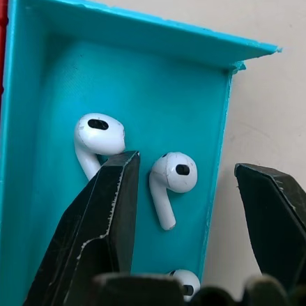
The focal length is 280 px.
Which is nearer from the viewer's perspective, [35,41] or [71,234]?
[71,234]

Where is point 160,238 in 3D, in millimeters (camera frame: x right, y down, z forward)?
(3, 36, 115)

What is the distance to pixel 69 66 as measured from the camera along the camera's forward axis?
0.336ft

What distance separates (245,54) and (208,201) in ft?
0.200

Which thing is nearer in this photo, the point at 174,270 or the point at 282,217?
the point at 282,217

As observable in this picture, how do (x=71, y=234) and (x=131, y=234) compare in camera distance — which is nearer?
(x=71, y=234)

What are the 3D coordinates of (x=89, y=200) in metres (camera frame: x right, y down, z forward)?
(-0.016, 0.012, 0.070)

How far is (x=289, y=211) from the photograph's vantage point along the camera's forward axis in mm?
65

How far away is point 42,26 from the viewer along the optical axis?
0.092m

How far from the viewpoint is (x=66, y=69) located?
0.102 metres

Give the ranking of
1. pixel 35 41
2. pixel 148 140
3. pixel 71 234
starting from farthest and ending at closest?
pixel 148 140, pixel 35 41, pixel 71 234

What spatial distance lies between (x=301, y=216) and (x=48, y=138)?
0.286ft

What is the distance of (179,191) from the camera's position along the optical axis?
10.3 cm

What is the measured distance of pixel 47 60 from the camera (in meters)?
0.100

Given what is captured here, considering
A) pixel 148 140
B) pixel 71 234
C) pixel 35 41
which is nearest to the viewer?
pixel 71 234

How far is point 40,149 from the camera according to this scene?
103 mm

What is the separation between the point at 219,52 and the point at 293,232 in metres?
0.064

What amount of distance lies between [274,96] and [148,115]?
0.191 feet

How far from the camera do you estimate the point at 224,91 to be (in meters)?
0.115

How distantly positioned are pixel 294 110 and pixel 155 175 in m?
0.073

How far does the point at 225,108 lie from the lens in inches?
4.51

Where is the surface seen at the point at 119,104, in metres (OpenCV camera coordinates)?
(-0.013, -0.019, 0.108)

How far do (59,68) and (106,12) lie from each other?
1.41 inches
